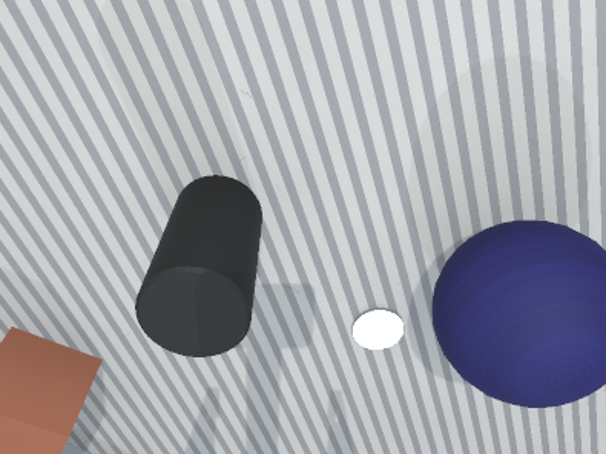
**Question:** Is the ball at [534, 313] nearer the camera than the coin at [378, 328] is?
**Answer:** Yep.

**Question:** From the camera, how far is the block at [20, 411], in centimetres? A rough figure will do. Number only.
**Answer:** 21

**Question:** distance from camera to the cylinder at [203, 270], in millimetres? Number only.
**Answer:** 149

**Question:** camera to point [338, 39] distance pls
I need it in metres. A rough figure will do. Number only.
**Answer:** 0.18

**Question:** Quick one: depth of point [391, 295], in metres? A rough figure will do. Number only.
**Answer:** 0.23

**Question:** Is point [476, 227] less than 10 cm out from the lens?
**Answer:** Nope.

